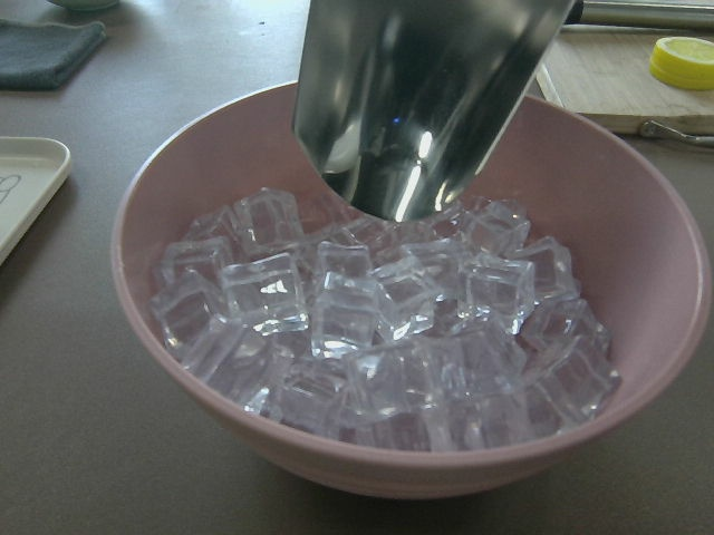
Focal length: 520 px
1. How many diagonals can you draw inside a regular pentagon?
A regular pentagon has five diagonals.
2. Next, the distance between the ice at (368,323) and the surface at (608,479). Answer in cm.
12.2 cm
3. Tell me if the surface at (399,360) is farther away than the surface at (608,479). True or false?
false
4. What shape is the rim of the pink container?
round, like a circle
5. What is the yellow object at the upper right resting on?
a light wooden board
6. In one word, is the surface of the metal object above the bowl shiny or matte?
Shiny
